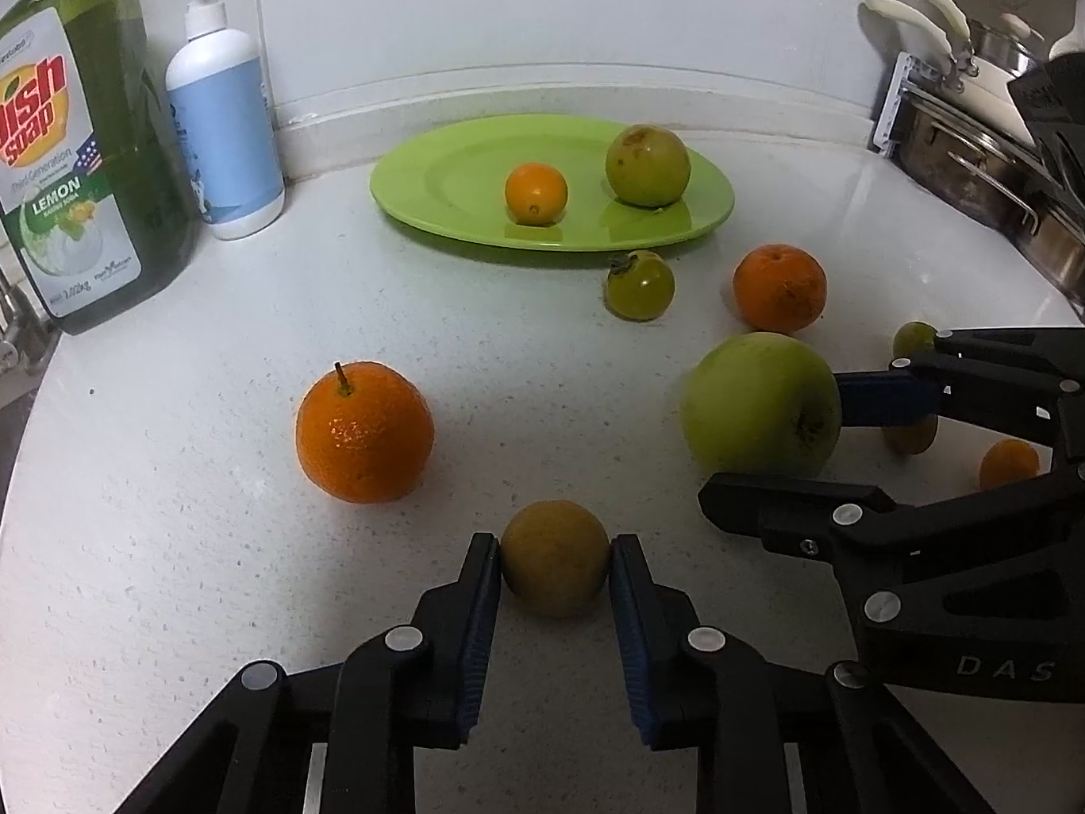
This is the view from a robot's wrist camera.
The width across the green tomato at pixel x=640, y=285 works out to 0.028 m.
Between the small yellow-brown fruit at pixel x=554, y=545 and the pump bottle at pixel x=227, y=124, the one that comes first in depth is the small yellow-brown fruit.
Of the green tomato at pixel x=640, y=285 and the green fruit at pixel x=648, y=156, the one in front from the camera's view is the green tomato.
